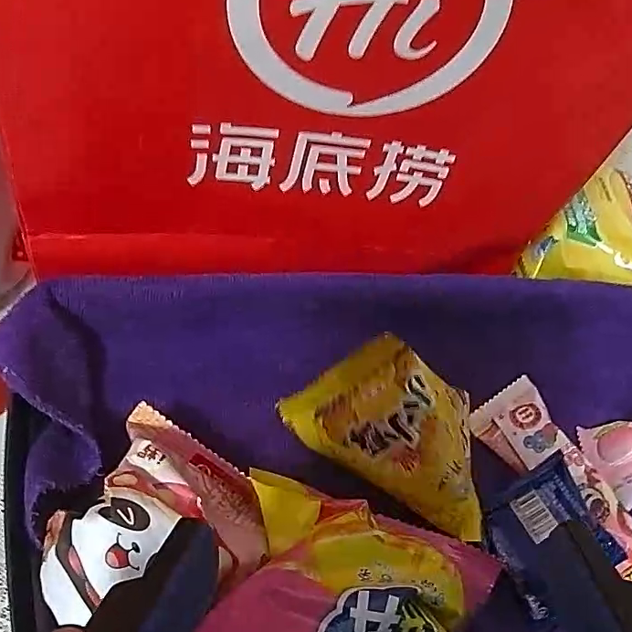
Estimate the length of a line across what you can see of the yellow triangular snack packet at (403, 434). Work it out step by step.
Actual size ~ 4.7 cm
Endpoints: (372, 484), (440, 377)
Apparent size = sqrt((440 - 372)**2 + (484 - 377)**2) = 127 px
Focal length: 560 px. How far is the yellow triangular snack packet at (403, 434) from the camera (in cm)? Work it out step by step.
Distance from the camera = focal length * actual size / apparent size = 560 * 4.7 / 127 = 20.7 cm
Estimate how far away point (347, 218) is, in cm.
21.1
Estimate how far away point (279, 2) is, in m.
0.128
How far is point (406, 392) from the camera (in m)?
0.186
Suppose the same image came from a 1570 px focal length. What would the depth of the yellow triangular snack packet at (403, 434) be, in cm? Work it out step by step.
Distance from the camera = focal length * actual size / apparent size = 1570 * 4.7 / 127 = 58.1 cm
